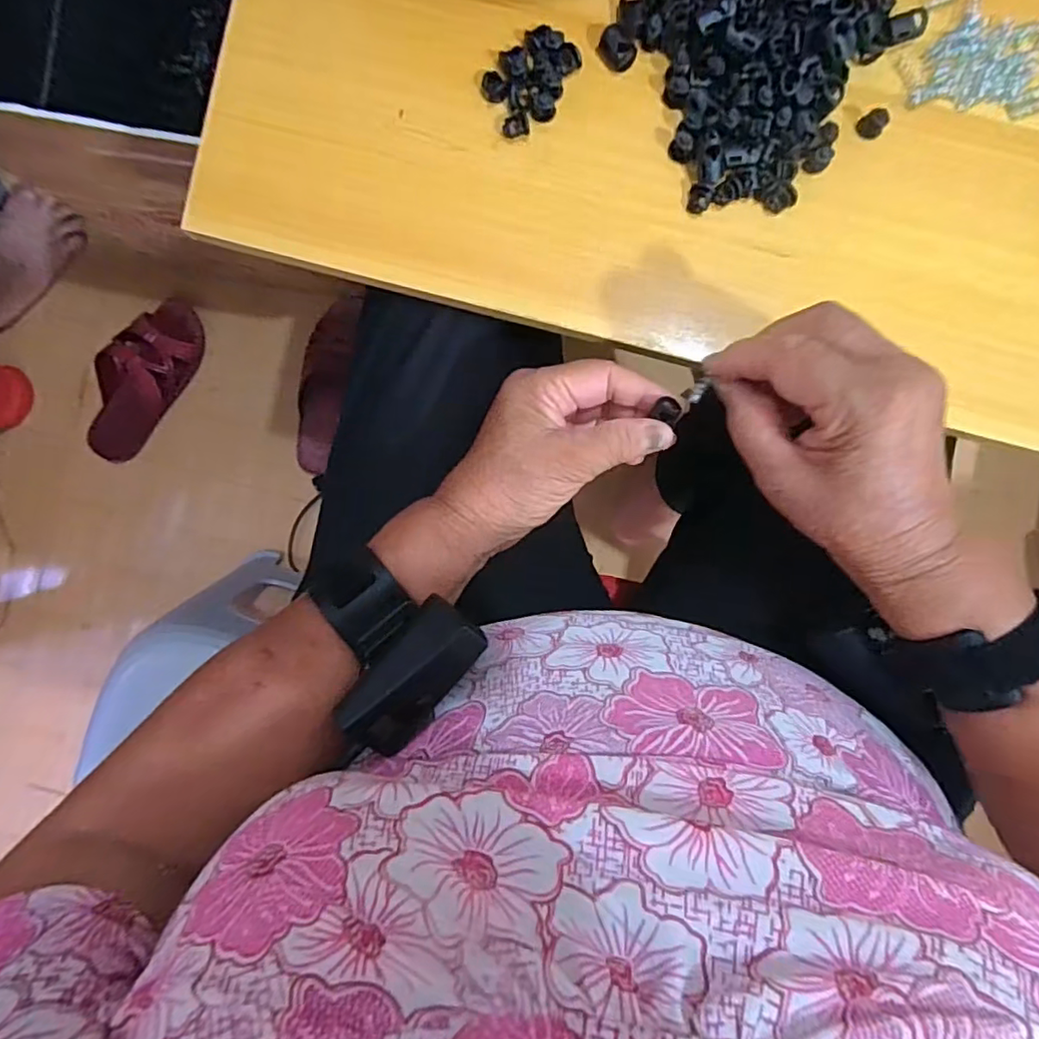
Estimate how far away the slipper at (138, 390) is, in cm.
82.2
